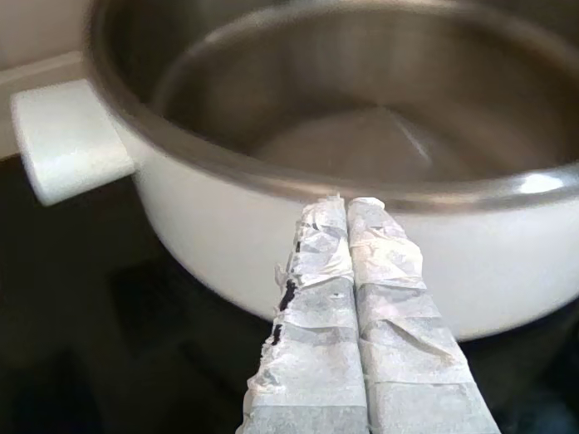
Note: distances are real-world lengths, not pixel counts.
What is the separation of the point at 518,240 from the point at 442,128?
0.18 meters

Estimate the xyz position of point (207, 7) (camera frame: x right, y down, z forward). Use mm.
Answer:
(-56, -143, 378)

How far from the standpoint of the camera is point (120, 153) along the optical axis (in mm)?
243

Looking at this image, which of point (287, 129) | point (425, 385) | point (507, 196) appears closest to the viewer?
point (425, 385)

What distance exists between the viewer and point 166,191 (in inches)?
9.27

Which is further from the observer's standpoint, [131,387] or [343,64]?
[343,64]

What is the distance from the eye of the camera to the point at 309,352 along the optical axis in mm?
88

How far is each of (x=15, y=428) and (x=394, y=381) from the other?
0.23m

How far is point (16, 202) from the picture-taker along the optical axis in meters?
0.35

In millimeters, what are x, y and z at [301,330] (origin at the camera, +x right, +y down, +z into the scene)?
(2, 20, 93)

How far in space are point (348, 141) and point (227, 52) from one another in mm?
109

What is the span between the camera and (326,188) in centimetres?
18.4

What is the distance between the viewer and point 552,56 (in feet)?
1.22

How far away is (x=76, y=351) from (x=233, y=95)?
7.81 inches

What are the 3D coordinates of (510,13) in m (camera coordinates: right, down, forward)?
(0.154, -0.142, 0.380)

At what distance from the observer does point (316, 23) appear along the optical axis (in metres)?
0.41

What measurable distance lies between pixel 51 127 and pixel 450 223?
0.573 feet

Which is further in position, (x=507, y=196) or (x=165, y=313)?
(x=165, y=313)

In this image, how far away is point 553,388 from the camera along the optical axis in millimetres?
250

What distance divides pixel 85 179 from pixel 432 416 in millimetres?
204

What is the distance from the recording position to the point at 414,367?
0.282 feet

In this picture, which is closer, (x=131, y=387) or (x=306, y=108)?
(x=131, y=387)

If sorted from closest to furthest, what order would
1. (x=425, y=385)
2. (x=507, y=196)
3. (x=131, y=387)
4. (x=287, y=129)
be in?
(x=425, y=385), (x=507, y=196), (x=131, y=387), (x=287, y=129)
